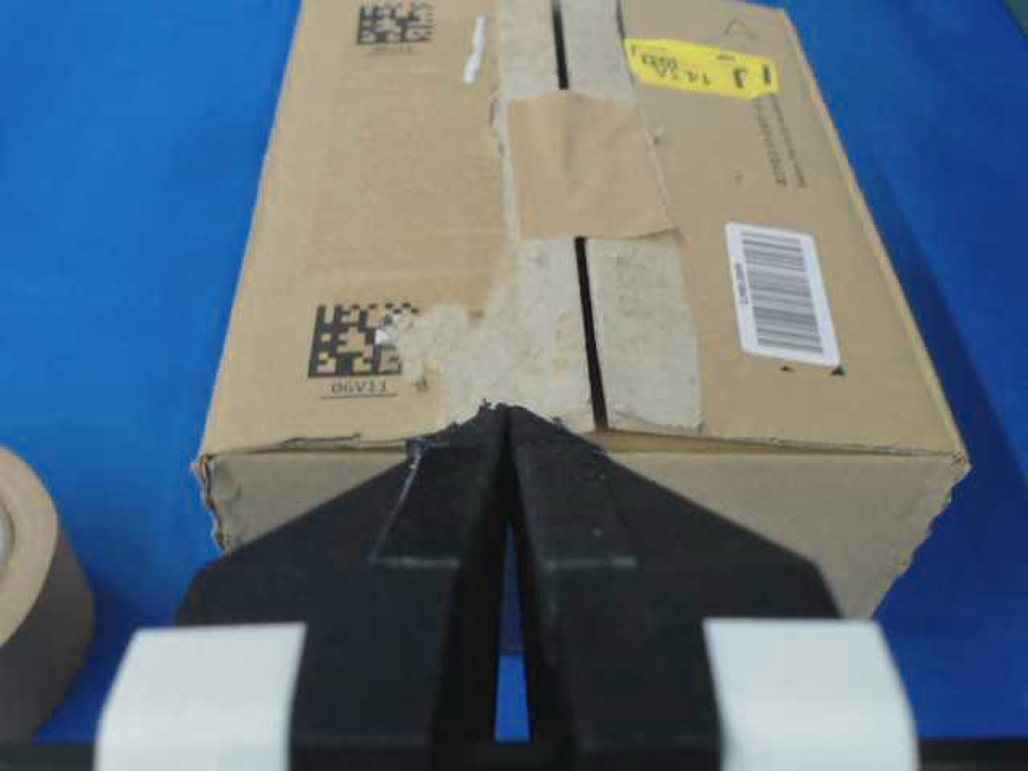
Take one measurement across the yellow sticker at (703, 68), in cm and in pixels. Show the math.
Physical span ≈ 5.9 cm
Opposite edges: (629, 56), (778, 81)
Span in pixels = √((778 - 629)² + (81 - 56)²) = 151 px
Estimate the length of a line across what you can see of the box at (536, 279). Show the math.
Physical span ≈ 20.4 cm
Opposite edges: (248, 249), (911, 320)
Span in pixels = √((911 - 248)² + (320 - 249)²) = 667 px
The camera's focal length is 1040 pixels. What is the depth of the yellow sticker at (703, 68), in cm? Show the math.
Depth = focal length · physical span / span in pixels = 1040 · 5.9 / 151 = 40.6 cm
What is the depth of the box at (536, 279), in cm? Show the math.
Depth = focal length · physical span / span in pixels = 1040 · 20.4 / 667 = 31.8 cm
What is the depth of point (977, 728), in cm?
34.2
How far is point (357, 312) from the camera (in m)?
0.301
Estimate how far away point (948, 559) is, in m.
0.386
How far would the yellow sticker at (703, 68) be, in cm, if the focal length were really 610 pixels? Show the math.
Depth = focal length · physical span / span in pixels = 610 · 5.9 / 151 = 23.8 cm
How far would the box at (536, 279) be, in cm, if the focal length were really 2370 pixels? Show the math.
Depth = focal length · physical span / span in pixels = 2370 · 20.4 / 667 = 72.5 cm
